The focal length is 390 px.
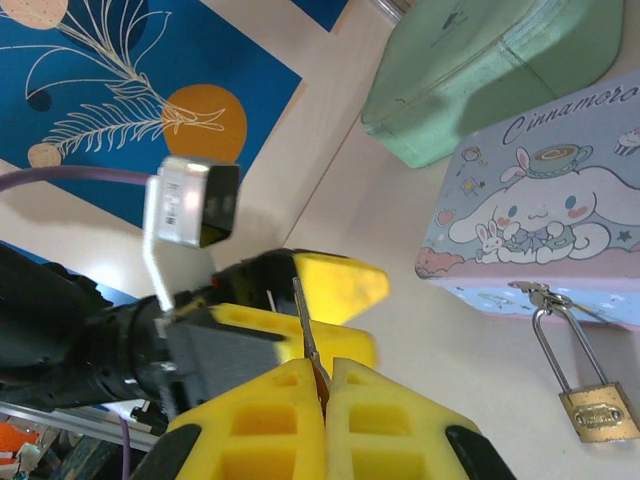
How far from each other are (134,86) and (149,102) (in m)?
0.035

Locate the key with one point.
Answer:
[305,335]

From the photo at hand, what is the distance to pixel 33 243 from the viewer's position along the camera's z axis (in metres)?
0.675

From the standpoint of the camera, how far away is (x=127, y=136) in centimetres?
70.6

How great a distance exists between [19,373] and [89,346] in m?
0.032

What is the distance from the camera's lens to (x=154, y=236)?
0.192 metres

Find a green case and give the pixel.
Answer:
[480, 70]

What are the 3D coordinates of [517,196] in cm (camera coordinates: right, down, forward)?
(12.4, -2.6, 24.1)

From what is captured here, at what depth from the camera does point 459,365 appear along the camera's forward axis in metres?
0.305

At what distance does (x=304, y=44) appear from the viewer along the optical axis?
2.568 ft

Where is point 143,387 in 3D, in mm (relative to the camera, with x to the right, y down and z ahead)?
(-91, 78, 205)

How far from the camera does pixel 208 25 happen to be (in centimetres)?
71.7

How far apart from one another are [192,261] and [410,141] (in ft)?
1.059

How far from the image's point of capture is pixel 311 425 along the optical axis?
0.064 meters

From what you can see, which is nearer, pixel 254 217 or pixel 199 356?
pixel 199 356

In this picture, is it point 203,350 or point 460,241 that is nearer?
point 203,350

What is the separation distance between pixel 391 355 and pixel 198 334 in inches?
10.65

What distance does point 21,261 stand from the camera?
0.186 m

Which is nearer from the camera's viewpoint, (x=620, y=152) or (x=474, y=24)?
(x=620, y=152)
